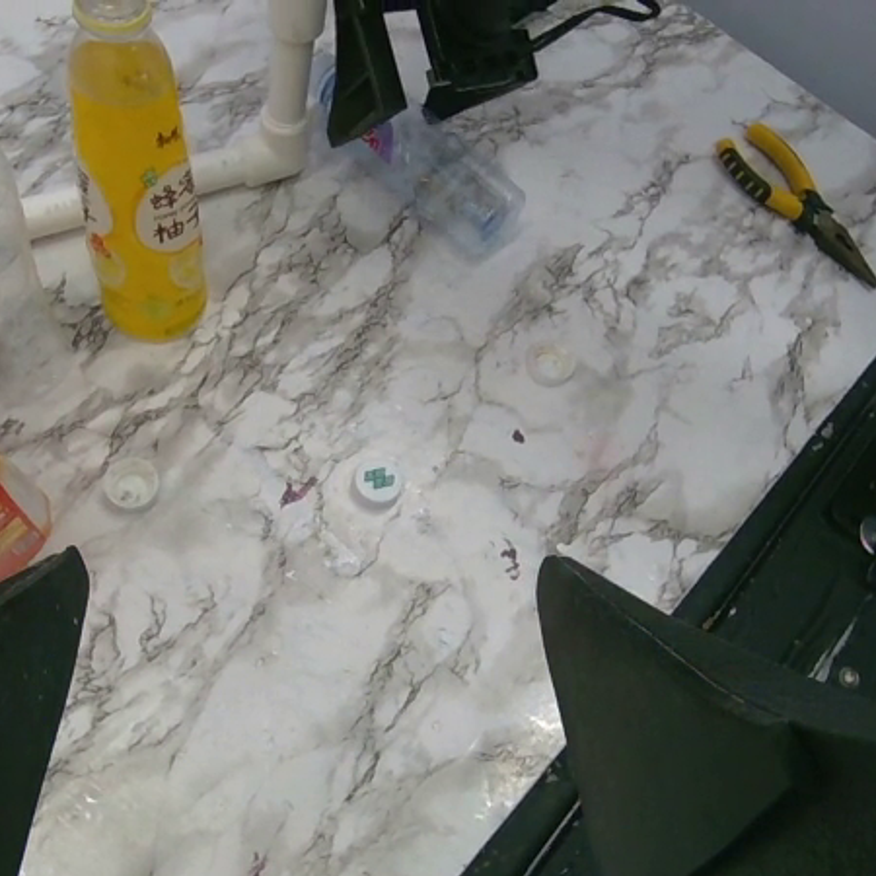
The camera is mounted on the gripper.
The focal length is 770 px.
Q: Could the gripper sweep through the whole right half of the photo and hit the yellow bottle near (137, 185)?
A: No.
Q: If a vertical crop line were drawn between the yellow bottle near (137, 185) and the white cap near (380, 477), which side, right or left, should you keep to retain the yellow bottle near (137, 185)?
A: Left.
Q: If the picture loses rows of pixels from its top, does the white cap near (380, 477) outlast the yellow bottle near (137, 185)?
A: Yes.
